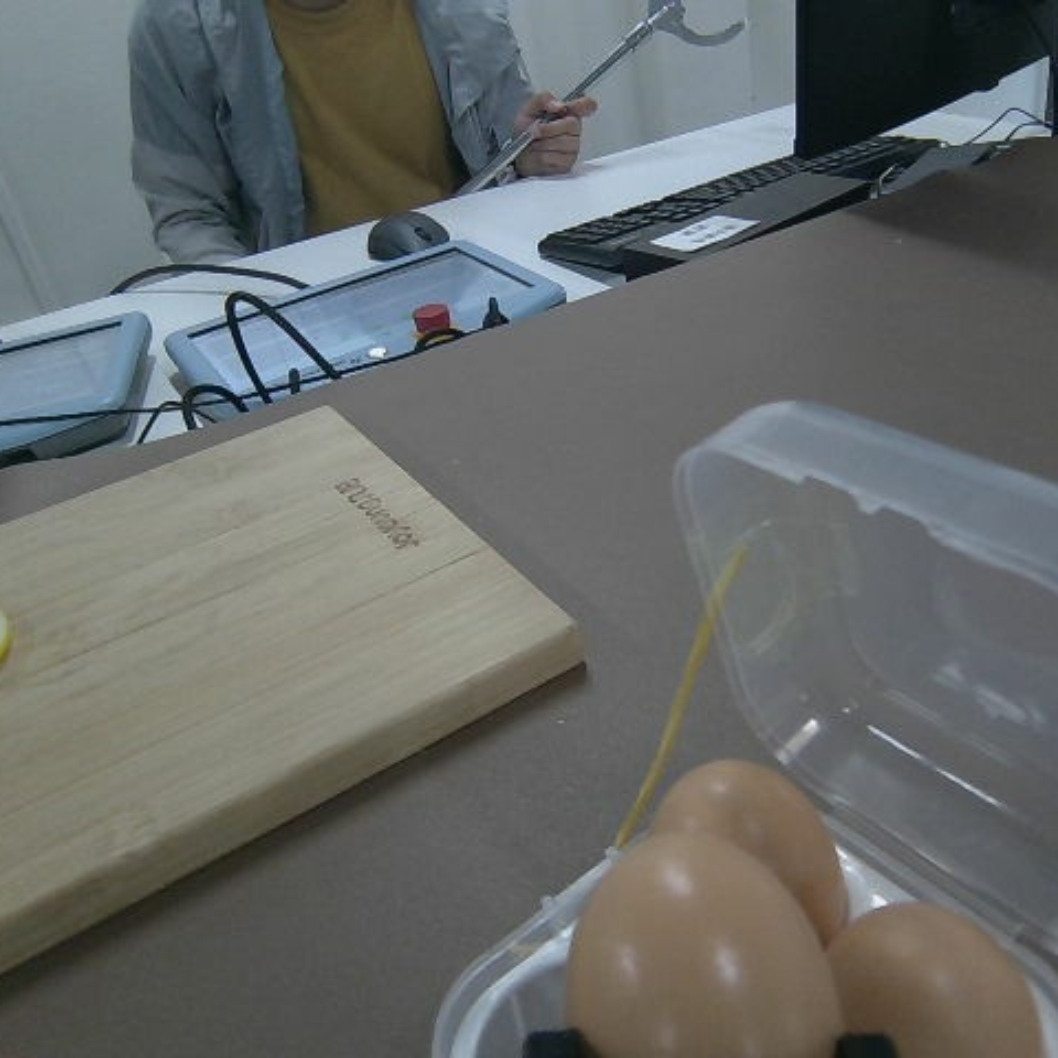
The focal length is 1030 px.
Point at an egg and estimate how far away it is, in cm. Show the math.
Location: (697, 957)
Opposite edges: (571, 945), (818, 945)
Span in pixels = 818 - 571 = 247 px
Physical span ≈ 3.6 cm
Distance = focal length × physical span / span in pixels = 1030 × 3.6 / 247 = 15.0 cm
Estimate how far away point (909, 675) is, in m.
0.312
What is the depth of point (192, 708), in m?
0.330
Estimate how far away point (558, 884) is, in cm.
27.3
